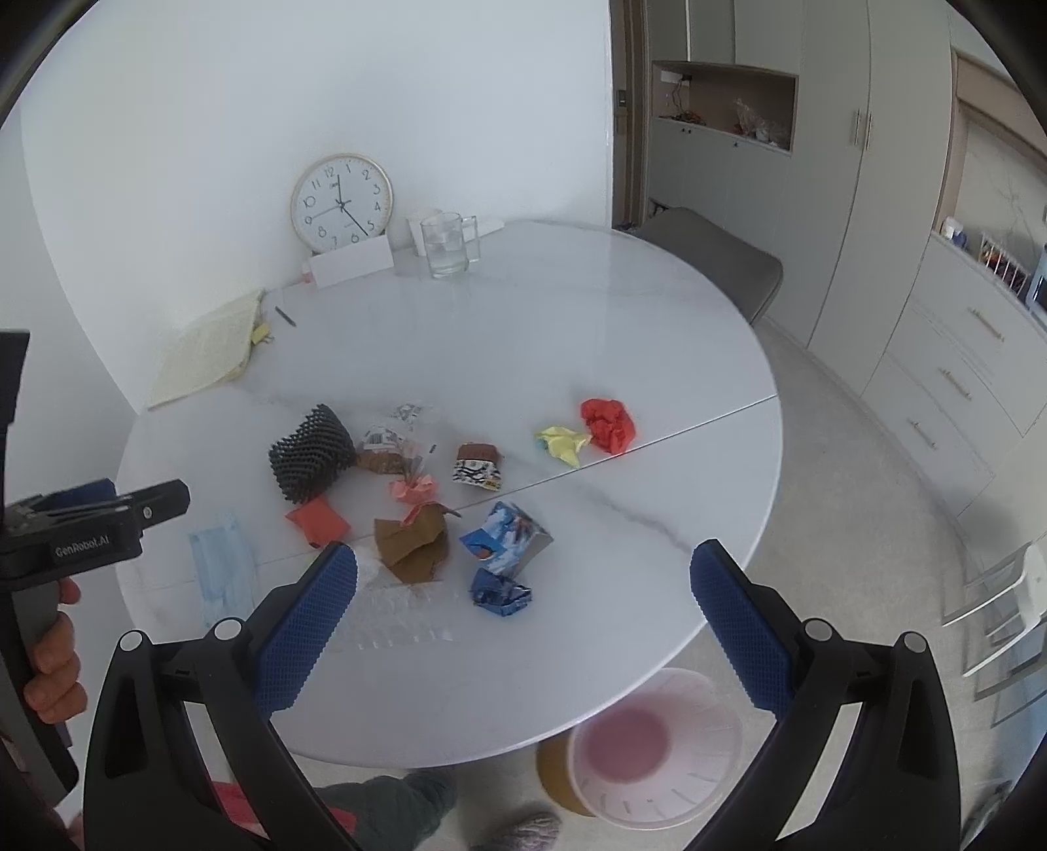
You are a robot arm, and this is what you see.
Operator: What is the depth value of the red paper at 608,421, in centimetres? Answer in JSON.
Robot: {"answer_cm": 44}
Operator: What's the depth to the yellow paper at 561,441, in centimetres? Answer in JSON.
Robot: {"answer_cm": 45}
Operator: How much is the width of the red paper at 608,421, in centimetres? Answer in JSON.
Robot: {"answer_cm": 5}
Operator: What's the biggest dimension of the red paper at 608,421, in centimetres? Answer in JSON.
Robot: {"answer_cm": 7}
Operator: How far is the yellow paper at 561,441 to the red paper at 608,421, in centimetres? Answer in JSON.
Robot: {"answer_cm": 6}
